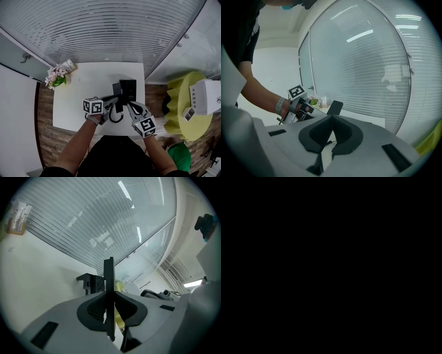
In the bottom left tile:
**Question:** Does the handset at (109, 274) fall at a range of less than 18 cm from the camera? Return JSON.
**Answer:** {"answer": true}

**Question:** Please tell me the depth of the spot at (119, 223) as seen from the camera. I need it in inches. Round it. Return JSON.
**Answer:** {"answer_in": 12}

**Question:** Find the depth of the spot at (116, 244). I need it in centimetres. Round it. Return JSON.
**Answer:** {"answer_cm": 42}

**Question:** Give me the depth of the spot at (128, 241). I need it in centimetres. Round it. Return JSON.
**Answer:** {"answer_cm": 43}

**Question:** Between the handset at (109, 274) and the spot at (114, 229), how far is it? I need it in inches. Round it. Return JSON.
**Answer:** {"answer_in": 14}

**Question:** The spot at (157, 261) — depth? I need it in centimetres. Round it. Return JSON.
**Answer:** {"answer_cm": 144}

